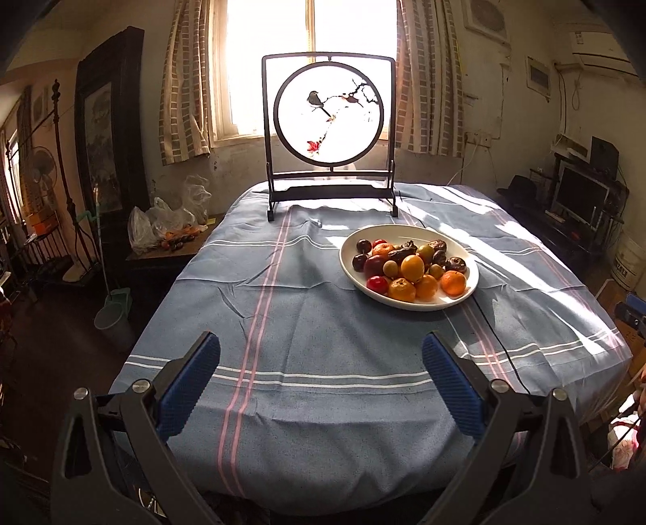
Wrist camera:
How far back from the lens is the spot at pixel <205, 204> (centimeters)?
Looks like 123.0 centimeters.
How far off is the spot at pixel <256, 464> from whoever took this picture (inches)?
I'd estimate 6.7 inches.
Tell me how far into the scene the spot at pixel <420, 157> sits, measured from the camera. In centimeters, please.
The depth is 126.5 centimeters.
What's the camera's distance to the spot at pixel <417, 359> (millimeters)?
The spot at pixel <417, 359> sits about 286 millimeters away.
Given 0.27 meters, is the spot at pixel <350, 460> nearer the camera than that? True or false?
True.
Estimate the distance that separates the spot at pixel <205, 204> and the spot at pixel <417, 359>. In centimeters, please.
The distance is about 129.1 centimeters.
